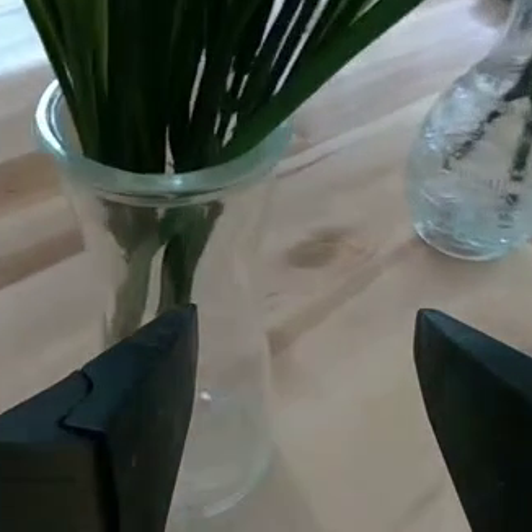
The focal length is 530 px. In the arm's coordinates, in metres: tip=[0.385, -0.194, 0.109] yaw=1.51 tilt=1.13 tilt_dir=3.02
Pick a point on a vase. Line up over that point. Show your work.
Vase: pixel (496, 146)
Going straight down, the gripper lands at: (256, 507)
Gap right in the image ~ 0.096 m
Gap up in the image ~ 0.131 m
Image right, in the arm's axes = (cos(yaw), sin(yaw)) = (cos(1.51), sin(1.51)) = (0.061, 0.998)
Image up, in the arm's axes = (-sin(yaw), cos(yaw)) = (-0.998, 0.061)
Move = gap right * image right + gap up * image up = 0.096 * (0.061, 0.998) + 0.131 * (-0.998, 0.061) = (-0.125, 0.104) m
Goal = tip + move = (0.385, -0.194) + (-0.125, 0.104) = (0.260, -0.090) m
Distance to move = sqrt((-0.125)**2 + 0.104**2) = 0.163 m
Lined up before moving (within 0.02 m)? 0.163 >= 0.02, so no
